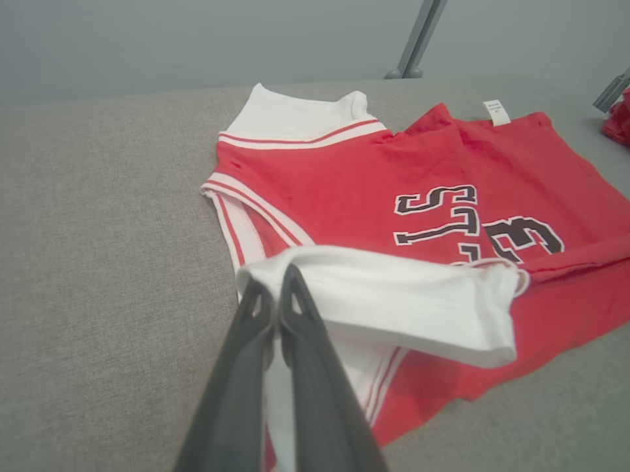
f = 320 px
- What's the depth of the spot at (447, 377) in this frame in centimeters?
- 17.5 cm
- Tell me the distance from the viewpoint to the spot at (2, 99). (Unit: centimeters)
- 48.4 cm
- Give me the range from the camera to the spot at (98, 400). (Unit: centimeters)
- 13.9 cm
- which is deeper the spot at (203, 217) or the spot at (153, 154)
- the spot at (153, 154)
- Give me the depth of the spot at (148, 40). (Unit: centimeters)
- 52.3 cm
